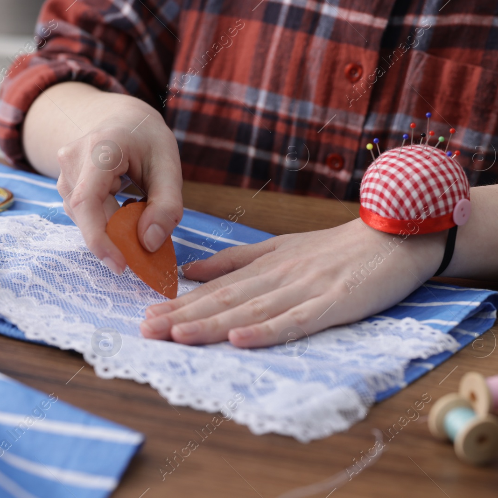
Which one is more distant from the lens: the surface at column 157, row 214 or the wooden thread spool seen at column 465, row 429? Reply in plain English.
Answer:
Seen from the camera, of the surface at column 157, row 214 and the wooden thread spool seen at column 465, row 429 the further one is the surface at column 157, row 214.
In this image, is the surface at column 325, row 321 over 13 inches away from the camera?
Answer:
yep
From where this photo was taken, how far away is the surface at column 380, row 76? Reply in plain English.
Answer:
The surface at column 380, row 76 sits 65.9 centimeters from the camera.
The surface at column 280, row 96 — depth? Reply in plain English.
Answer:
The surface at column 280, row 96 lies at roughly 68.4 centimeters from the camera.
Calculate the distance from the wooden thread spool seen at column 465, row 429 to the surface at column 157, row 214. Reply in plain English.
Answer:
Measured point to point, the wooden thread spool seen at column 465, row 429 and the surface at column 157, row 214 are 20.2 centimeters apart.
